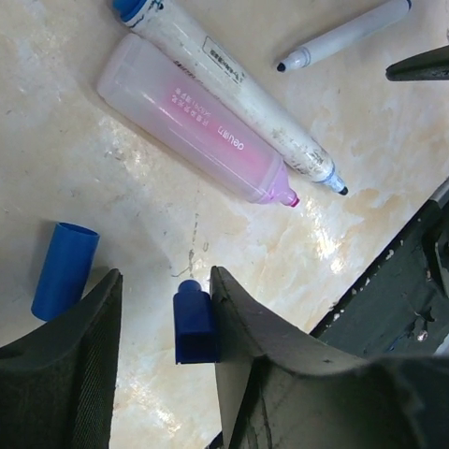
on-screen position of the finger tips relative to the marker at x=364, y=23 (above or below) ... below
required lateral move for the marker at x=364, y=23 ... right
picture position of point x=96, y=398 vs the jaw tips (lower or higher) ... lower
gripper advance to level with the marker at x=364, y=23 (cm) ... 10.8
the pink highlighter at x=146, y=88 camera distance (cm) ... 12.7
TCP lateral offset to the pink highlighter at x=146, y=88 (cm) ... left by 0.7
